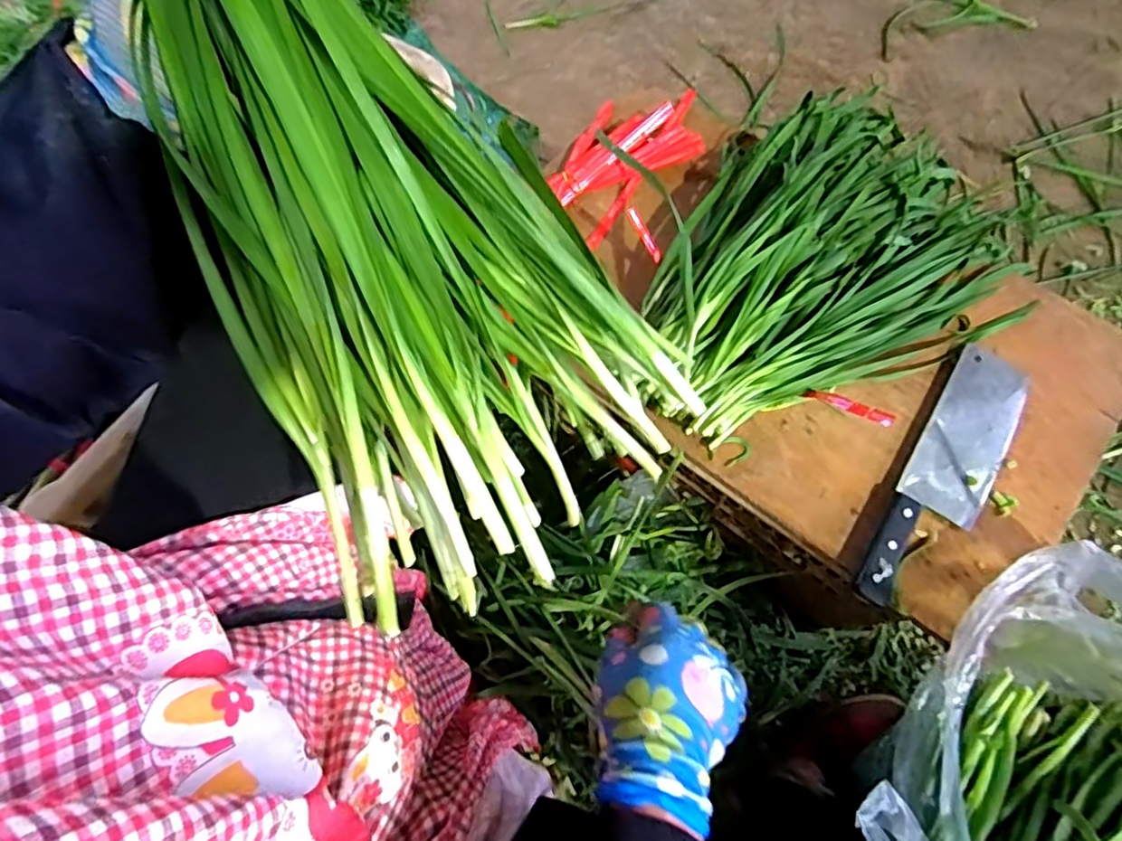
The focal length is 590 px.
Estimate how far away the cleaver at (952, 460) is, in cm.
51.0
